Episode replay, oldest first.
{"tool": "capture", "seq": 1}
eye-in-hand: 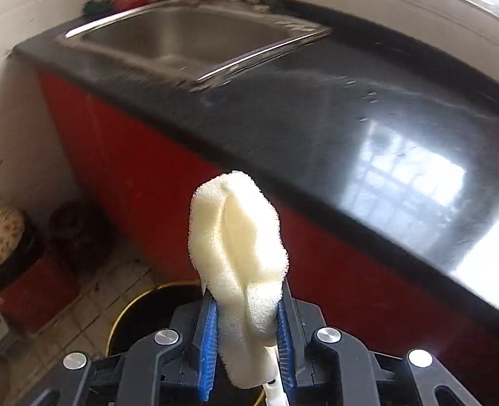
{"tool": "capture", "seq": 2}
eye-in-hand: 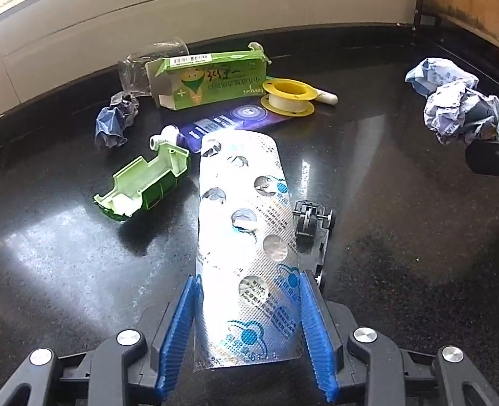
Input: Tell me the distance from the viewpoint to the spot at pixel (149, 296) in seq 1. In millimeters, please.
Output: 469 mm or so.
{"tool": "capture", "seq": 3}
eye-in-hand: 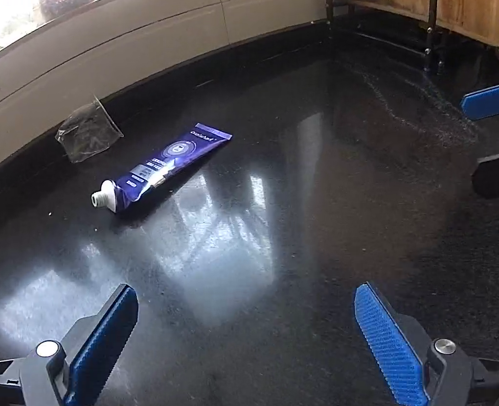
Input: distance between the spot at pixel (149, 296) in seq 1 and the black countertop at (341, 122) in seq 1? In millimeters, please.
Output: 397 mm
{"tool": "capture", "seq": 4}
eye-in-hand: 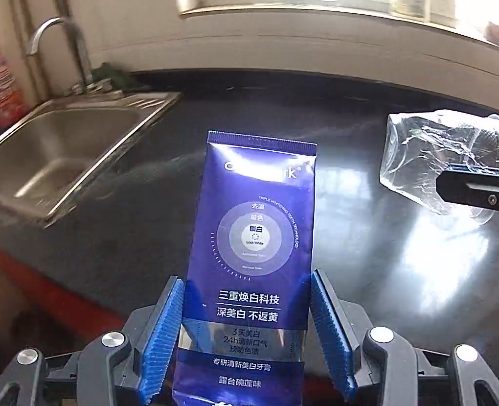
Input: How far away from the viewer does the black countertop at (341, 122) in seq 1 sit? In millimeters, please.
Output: Depth: 304 mm.
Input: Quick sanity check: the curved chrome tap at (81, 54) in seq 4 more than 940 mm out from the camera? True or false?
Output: False.
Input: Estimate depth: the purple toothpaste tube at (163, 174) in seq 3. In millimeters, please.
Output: Estimated at 273 mm.
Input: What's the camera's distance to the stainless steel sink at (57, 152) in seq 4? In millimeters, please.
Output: Roughly 709 mm from the viewpoint.
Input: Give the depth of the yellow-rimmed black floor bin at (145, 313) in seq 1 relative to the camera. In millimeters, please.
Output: Somewhere near 478 mm.
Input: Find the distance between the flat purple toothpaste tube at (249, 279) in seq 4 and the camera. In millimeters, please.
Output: The camera is 119 mm from the flat purple toothpaste tube at (249, 279) in seq 4.
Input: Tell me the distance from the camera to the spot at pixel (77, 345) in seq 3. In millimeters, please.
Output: I'd say 69 mm.
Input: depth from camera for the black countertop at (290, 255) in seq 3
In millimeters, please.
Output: It's about 211 mm away.
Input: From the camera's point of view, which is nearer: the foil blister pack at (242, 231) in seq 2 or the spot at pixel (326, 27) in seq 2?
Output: The foil blister pack at (242, 231) in seq 2 is closer.
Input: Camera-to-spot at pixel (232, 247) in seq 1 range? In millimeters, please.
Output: 102 mm, roughly.
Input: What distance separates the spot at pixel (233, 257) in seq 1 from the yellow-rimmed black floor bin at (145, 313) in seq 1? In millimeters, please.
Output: approx 451 mm
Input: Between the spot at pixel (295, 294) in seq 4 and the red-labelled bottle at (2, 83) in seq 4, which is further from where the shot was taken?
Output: Looks like the red-labelled bottle at (2, 83) in seq 4.
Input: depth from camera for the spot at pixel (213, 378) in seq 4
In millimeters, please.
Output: I'd estimate 104 mm.
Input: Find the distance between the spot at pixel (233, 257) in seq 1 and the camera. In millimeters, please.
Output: The camera is 101 mm from the spot at pixel (233, 257) in seq 1.
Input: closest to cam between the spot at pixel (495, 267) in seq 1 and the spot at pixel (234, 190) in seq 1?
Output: It's the spot at pixel (234, 190) in seq 1.
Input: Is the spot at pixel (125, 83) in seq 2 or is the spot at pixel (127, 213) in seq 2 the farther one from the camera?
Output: My answer is the spot at pixel (125, 83) in seq 2.
